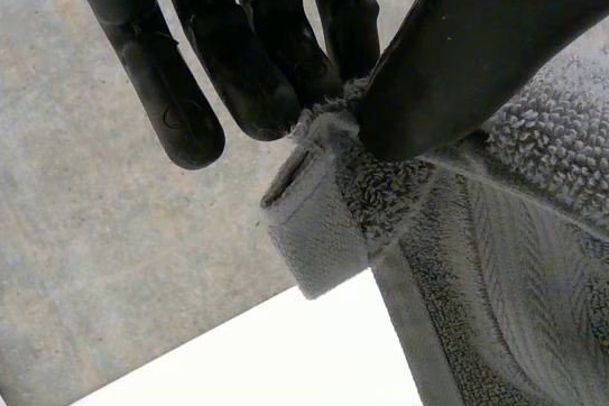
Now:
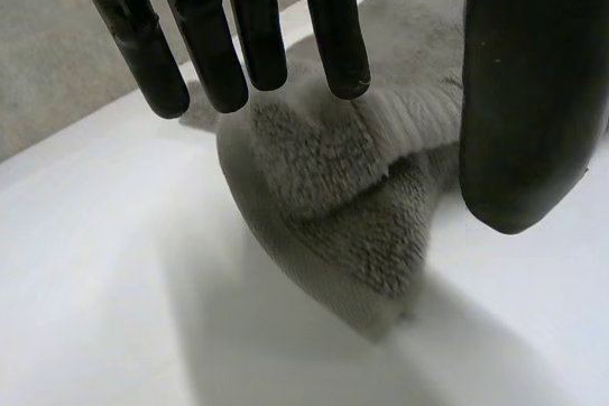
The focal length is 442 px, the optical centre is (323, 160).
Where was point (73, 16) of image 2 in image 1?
[172, 248]
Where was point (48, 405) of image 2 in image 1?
out of view
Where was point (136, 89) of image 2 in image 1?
[224, 322]
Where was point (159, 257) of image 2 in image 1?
out of view
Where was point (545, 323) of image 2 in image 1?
out of view
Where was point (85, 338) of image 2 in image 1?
out of view
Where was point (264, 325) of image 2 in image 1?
out of view
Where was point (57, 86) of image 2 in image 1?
[145, 320]
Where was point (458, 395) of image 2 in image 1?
out of view
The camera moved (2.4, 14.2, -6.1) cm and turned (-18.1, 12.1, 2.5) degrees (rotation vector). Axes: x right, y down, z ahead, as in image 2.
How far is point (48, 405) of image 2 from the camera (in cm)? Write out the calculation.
In image 1: out of view, so can't triangulate
Depth by eye ~ 18.3 cm
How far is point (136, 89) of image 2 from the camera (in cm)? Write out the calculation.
In image 1: (224, 322)
Lens distortion: small
Without the rotation = (224, 322) rotated by (18.1, -12.1, -2.5) degrees = (133, 187)
Disparity in y = 187 - 89 = 98 px
Pixels from centre = 187 - 160 = 27 px
Depth = (focal length * move down - pixels from centre * move ahead) / disparity = (442 * 14.2 - 27 * (-6.1)) / 98 = (6276.4 - (-164.7)) / 98 = 6441.1 / 98 = 65.7 cm
